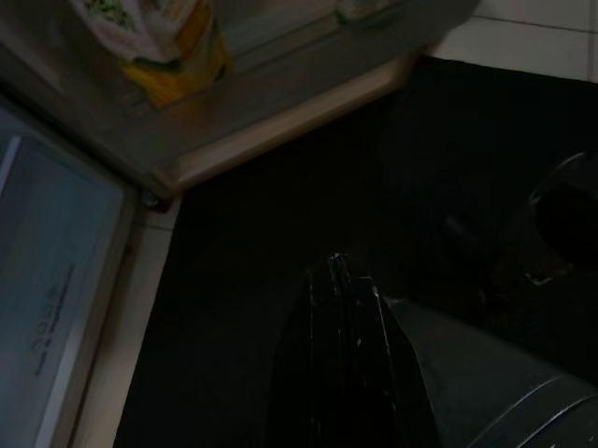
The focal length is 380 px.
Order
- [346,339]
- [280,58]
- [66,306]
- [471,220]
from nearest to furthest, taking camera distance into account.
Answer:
[346,339] → [280,58] → [66,306] → [471,220]

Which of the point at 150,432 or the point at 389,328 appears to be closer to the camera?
the point at 389,328

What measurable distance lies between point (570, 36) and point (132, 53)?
93.5cm

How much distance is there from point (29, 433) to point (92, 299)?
188mm

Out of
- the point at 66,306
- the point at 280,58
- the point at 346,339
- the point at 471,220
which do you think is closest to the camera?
the point at 346,339

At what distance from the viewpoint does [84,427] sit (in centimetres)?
60.1

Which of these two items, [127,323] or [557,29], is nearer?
[127,323]

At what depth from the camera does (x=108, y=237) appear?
616 millimetres

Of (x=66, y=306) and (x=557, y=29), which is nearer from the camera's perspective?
(x=66, y=306)

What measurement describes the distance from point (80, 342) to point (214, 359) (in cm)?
20.4

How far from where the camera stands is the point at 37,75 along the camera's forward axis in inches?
14.57

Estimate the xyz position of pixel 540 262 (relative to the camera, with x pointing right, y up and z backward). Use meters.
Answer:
(0.282, -0.047, -0.452)

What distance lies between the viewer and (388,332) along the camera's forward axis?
75 millimetres

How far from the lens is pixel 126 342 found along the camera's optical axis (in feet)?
2.09

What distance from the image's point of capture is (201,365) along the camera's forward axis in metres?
0.64

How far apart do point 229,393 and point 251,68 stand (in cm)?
50.8

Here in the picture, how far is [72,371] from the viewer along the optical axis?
0.56 m

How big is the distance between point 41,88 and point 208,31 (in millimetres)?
195

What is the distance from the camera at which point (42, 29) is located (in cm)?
33.9

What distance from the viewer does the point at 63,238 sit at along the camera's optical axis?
528 millimetres

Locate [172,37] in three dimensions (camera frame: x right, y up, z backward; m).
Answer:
(-0.101, 0.144, -0.295)

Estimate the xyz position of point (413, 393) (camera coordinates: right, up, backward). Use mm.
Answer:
(19, -30, -67)
